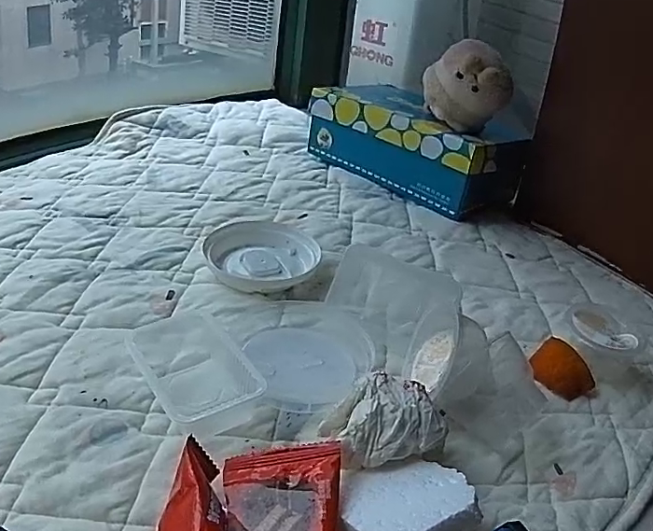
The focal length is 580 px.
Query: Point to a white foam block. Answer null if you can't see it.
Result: 411,512
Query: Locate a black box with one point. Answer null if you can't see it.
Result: null
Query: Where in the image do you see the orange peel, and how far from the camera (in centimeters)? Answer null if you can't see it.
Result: 561,368, 38.1 centimeters
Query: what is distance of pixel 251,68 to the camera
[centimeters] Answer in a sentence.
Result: The scene depth at pixel 251,68 is 90.9 centimeters.
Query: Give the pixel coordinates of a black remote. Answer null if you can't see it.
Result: null
